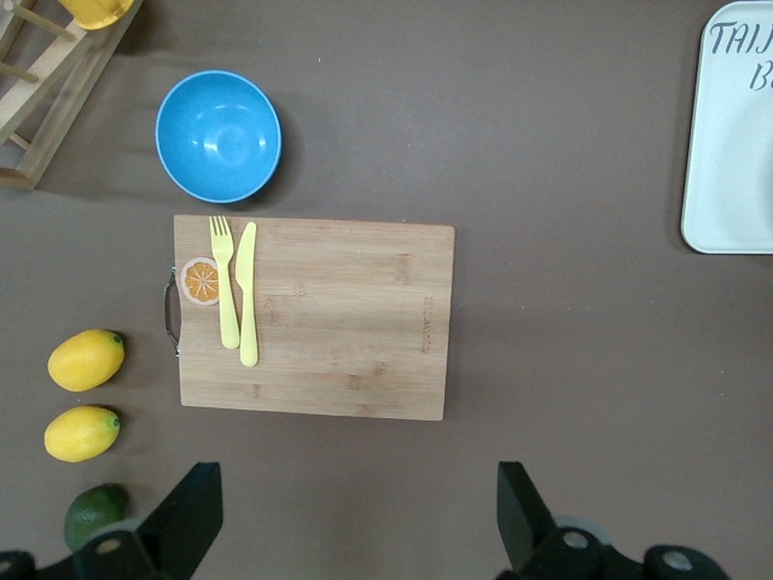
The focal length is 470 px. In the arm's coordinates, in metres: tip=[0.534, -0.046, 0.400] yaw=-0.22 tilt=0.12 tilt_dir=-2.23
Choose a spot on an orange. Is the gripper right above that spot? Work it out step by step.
Orange: at (199, 272)
Where the gripper would land: (398, 282)
Error right in the picture ≈ -0.231 m
Error up in the picture ≈ 0.016 m
Picture right, in the arm's axes = (cos(yaw), sin(yaw)) = (cos(-0.22), sin(-0.22)) = (0.976, -0.218)
Picture up, in the arm's axes = (-sin(yaw), cos(yaw)) = (0.218, 0.976)
Move = error right × picture right + error up × picture up = -0.231 × (0.976, -0.218) + 0.016 × (0.218, 0.976) = (-0.222, 0.066) m
Target = tip + move = (0.534, -0.046) + (-0.222, 0.066) = (0.312, 0.020) m
Length of the move = √((-0.222)² + 0.066²) = 0.232 m
Lined up (within 0.02 m)? 0.232 ≥ 0.02, so no
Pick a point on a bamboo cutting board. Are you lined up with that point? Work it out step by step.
Bamboo cutting board: at (353, 295)
Where the gripper would land: (398, 282)
Error right in the picture ≈ -0.053 m
Error up in the picture ≈ -0.015 m
Picture right, in the arm's axes = (cos(yaw), sin(yaw)) = (cos(-0.22), sin(-0.22)) = (0.976, -0.218)
Picture up, in the arm's axes = (-sin(yaw), cos(yaw)) = (0.218, 0.976)
Move = error right × picture right + error up × picture up = -0.053 × (0.976, -0.218) + (-0.015) × (0.218, 0.976) = (-0.055, -0.003) m
Target = tip + move = (0.534, -0.046) + (-0.055, -0.003) = (0.479, -0.049) m
Length of the move = √((-0.055)² + (-0.003)²) = 0.055 m
Lined up (within 0.02 m)? 0.055 ≥ 0.02, so no
